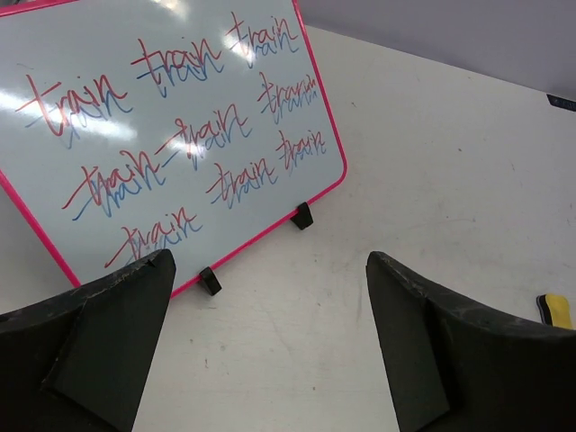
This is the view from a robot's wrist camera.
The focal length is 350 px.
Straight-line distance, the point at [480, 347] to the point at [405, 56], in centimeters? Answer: Just about 73.5 cm.
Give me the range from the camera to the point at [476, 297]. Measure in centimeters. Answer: It's about 49.7 cm away.
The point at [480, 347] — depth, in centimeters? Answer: Its depth is about 6.4 cm.
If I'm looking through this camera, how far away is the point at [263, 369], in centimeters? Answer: It's 38.4 cm away.
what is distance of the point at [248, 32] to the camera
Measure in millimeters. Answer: Its depth is about 376 mm.
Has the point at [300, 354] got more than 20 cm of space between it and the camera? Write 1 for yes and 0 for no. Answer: 1
